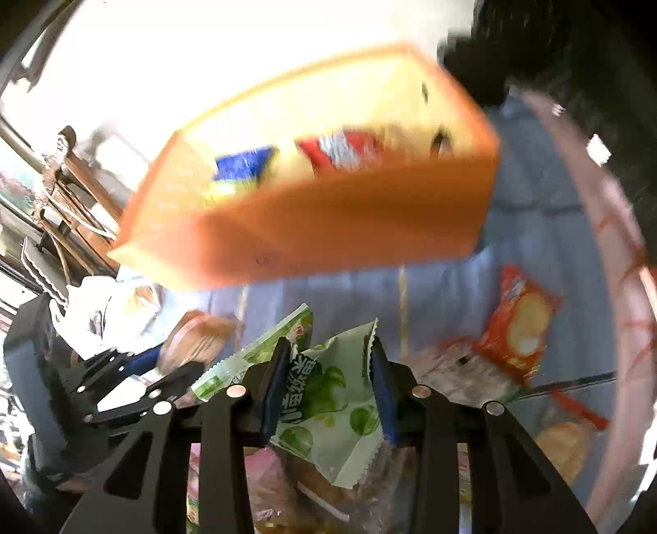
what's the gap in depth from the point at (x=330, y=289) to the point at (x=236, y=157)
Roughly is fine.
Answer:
0.10 m
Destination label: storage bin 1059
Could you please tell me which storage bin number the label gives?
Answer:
1059
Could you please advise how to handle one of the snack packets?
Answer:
Grip the packet gently by its edge so the contents aren't crushed.
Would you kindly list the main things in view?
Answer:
Orange bin, snack packets, blue cloth, black gripper
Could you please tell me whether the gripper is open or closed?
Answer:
Open
